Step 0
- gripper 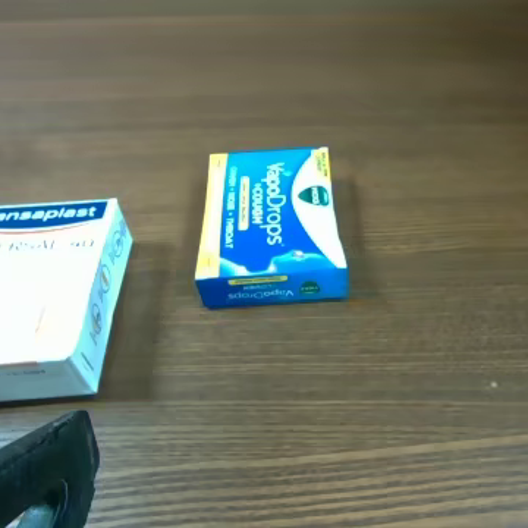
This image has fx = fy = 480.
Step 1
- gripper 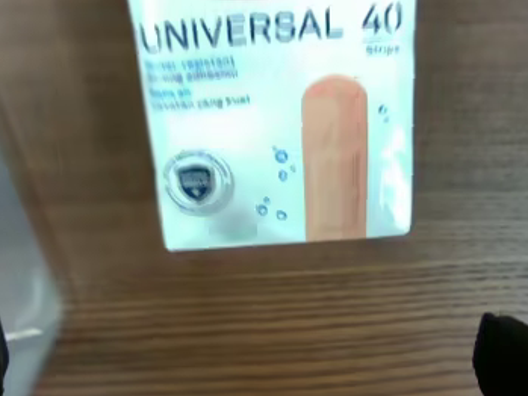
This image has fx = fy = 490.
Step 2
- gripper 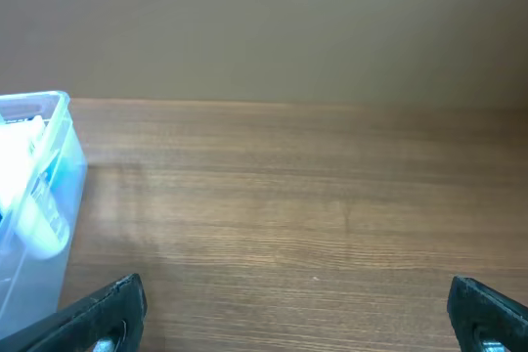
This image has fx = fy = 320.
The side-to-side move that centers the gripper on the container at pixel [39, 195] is 221 millimetres to the left.
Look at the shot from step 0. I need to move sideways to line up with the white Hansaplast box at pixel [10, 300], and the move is 153 millimetres to the left.
